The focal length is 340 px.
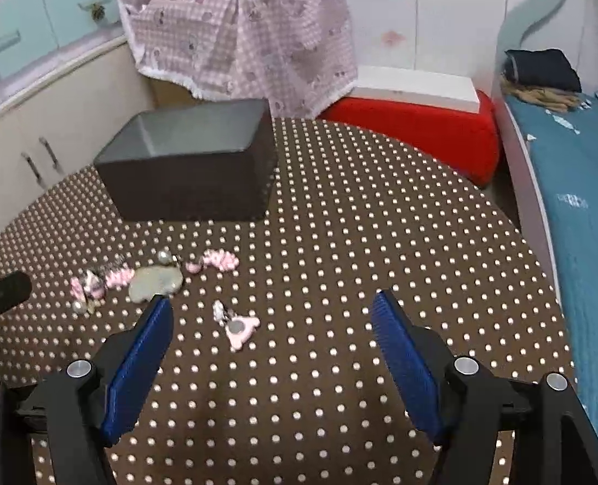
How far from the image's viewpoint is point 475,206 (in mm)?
263

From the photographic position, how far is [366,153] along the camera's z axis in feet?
1.081

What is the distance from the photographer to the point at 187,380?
183mm

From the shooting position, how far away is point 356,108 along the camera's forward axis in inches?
48.22

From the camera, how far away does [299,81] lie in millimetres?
999

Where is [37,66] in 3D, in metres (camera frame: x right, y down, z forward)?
(-0.760, -0.508, 0.668)

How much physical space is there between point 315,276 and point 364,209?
0.078 meters

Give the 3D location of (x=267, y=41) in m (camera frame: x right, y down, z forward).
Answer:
(-0.078, -0.553, 0.814)

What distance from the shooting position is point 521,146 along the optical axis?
2.824ft

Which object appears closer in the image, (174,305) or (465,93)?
(174,305)

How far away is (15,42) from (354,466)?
112.6 centimetres

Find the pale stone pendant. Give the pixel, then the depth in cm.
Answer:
(156,281), 22.7 cm

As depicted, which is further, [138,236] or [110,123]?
[110,123]

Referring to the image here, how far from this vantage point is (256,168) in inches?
9.68

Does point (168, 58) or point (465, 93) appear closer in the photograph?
point (168, 58)

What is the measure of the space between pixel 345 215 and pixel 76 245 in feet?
0.815

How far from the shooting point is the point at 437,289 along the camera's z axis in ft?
0.699

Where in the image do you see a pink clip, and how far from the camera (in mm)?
[240, 330], 199 mm

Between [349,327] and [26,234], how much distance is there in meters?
0.353
